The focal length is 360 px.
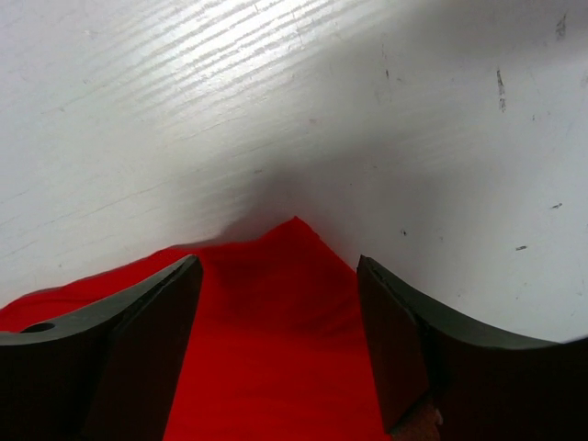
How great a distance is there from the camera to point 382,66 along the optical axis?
130 mm

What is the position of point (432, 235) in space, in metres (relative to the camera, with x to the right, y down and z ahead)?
(0.060, 0.004, 0.157)

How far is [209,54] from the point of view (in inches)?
5.22

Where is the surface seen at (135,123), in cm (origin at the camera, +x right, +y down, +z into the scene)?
(-6.5, -4.2, 14.6)

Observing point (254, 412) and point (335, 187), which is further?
point (254, 412)

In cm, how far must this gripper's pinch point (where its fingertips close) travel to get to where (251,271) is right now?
2.7

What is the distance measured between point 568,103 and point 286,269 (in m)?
0.129

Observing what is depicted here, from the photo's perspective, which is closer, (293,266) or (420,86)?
(420,86)

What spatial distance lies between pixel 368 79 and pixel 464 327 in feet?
0.308

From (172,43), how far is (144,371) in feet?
0.369

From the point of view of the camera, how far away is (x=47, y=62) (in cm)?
13.8

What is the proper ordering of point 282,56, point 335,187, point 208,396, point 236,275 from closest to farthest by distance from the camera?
point 282,56 → point 335,187 → point 236,275 → point 208,396

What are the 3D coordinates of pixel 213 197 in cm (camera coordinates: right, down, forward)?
(-3.5, -1.3, 15.7)

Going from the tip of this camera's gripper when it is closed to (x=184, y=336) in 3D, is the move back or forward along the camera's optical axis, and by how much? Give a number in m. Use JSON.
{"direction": "back", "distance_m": 0.024}

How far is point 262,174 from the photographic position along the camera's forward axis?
15.1 centimetres

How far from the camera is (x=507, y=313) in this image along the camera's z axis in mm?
171

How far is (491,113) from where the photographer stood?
0.134 metres

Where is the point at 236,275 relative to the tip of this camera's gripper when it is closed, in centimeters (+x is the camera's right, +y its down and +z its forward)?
(-2.1, 0.7, 2.4)

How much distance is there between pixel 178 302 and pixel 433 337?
81mm

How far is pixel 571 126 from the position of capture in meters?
0.133

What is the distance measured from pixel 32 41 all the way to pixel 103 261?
3.82 inches

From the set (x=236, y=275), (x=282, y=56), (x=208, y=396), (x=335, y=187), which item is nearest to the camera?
(x=282, y=56)

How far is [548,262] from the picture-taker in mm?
158

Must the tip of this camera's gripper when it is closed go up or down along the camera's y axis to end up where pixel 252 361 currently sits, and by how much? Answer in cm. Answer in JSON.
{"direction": "down", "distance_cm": 5.8}

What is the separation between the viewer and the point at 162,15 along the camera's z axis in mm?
128

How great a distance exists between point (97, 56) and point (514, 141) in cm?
16.3

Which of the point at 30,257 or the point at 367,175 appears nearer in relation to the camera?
the point at 367,175
